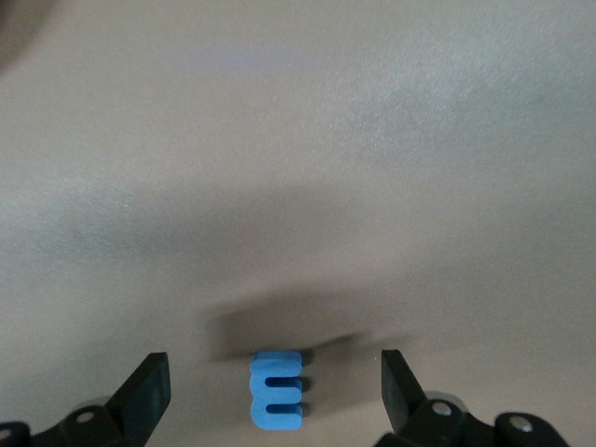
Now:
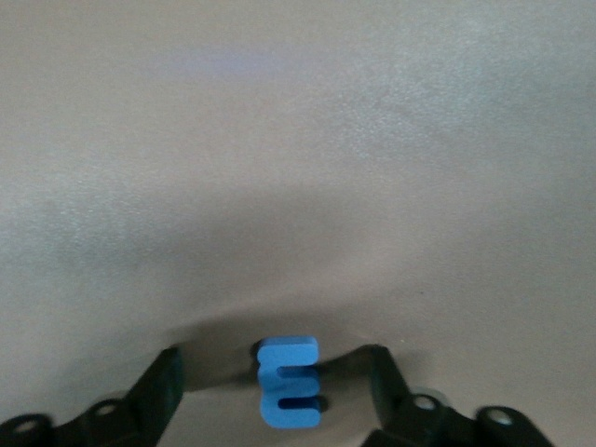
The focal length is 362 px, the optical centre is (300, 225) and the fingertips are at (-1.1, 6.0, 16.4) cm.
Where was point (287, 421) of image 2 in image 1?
[273, 423]
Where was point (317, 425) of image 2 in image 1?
[298, 427]
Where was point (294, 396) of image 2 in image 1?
[280, 402]
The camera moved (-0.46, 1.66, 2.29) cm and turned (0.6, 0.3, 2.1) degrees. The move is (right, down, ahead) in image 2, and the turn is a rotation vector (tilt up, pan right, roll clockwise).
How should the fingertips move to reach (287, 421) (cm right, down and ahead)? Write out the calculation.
Same point in image 1: (273, 423)
Lens distortion: small
With the camera's turn undone = (273, 423) rotated by (-0.6, -0.3, -2.1) degrees = (278, 429)
Parallax in x = 278 - 287 = -9 px, too small to triangulate
Depth: about 14.6 cm
Right of the camera = (x - centre x) * depth / focal length = (287 - 300) * 14.6 / 362 = -0.5 cm
Down from the camera = (y - centre y) * depth / focal length = (421 - 225) * 14.6 / 362 = 7.9 cm
Offset = (right, down, depth) - fingertips = (-0.5, 7.9, 14.6) - (-1.1, 6.0, 16.4) = (0.6, 1.9, -1.8) cm
Would the fingertips close on that exact spot? no
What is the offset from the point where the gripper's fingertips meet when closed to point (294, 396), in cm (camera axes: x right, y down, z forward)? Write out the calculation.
Same point in image 1: (280, 402)
Lens distortion: small, but there's too little parallax to triangulate reliably
Depth: about 14.4 cm
Right of the camera = (x - centre x) * depth / focal length = (294 - 300) * 14.4 / 362 = -0.2 cm
Down from the camera = (y - centre y) * depth / focal length = (396 - 225) * 14.4 / 362 = 6.8 cm
Offset = (right, down, depth) - fingertips = (-0.2, 6.8, 14.4) - (-1.1, 6.0, 16.4) = (0.9, 0.8, -2.0) cm
Would the fingertips close on that exact spot? yes
